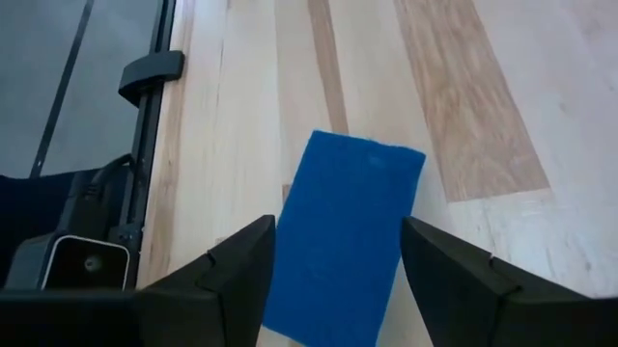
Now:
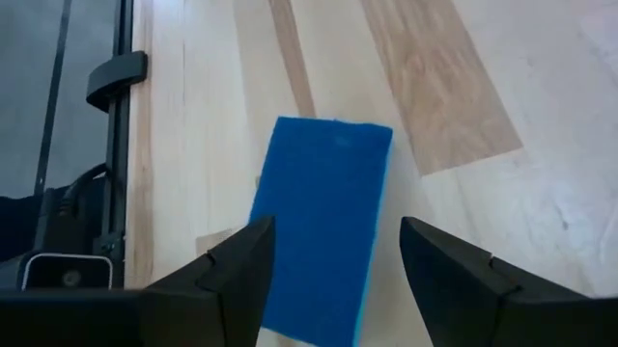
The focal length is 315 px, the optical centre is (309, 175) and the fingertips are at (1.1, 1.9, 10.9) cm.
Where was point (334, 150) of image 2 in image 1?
[366, 169]
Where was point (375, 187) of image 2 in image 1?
[402, 208]
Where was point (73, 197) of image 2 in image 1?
[101, 182]
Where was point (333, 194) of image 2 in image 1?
[362, 210]
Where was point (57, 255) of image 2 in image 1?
[82, 239]
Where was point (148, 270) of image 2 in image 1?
[164, 263]
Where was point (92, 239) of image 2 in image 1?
[109, 228]
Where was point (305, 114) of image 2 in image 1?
[338, 130]
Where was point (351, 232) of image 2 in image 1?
[377, 248]
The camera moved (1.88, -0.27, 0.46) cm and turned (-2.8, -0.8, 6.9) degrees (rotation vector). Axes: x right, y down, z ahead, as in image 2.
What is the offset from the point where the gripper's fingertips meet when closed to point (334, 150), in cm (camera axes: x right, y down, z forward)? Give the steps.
Match in image 1: (366, 169)
Lens distortion: small
Corrected for the turn = (366, 169) rotated by (2.8, 0.8, -6.9) degrees = (369, 146)
Disparity in x = 369 - 334 = 35 px
Pixels from centre = 369 - 309 = 60 px
Depth = (focal length · move right - pixels from centre · move ahead) / disparity = (315 · 1.88 - 60 · 0.46) / 35 = (592.2 - 27.6) / 35 = 564.6 / 35 = 16.1 cm
Right of the camera = (x - centre x) · depth / focal length = (334 - 309) · 16.1 / 315 = 1.3 cm
Down from the camera = (y - centre y) · depth / focal length = (150 - 175) · 16.1 / 315 = -1.3 cm
From the fingertips = (right, down, depth) - fingertips = (1.3, -1.3, 16.1) - (1.1, 1.9, 10.9) = (0.2, -3.2, 5.2) cm
Would closing now pinch that exact spot? no
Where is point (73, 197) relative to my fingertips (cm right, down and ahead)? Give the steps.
Match in image 1: (101, 182)
Lens distortion: small
Corrected for the turn = (101, 182) rotated by (2.8, 0.8, -6.9) degrees = (109, 191)
Disparity in x = 109 - 73 = 36 px
Pixels from centre = 109 - 309 = -200 px
Depth = (focal length · move right - pixels from centre · move ahead) / disparity = (315 · 1.88 - (-200) · 0.46) / 36 = (592.2 - (-92)) / 36 = 684.2 / 36 = 19.0 cm
Right of the camera ≈ -14.4 cm
Down from the camera ≈ 1.3 cm
From the fingertips = (right, down, depth) - fingertips = (-14.4, 1.3, 19.0) - (1.1, 1.9, 10.9) = (-15.5, -0.6, 8.1) cm
Would closing now pinch that exact spot? no
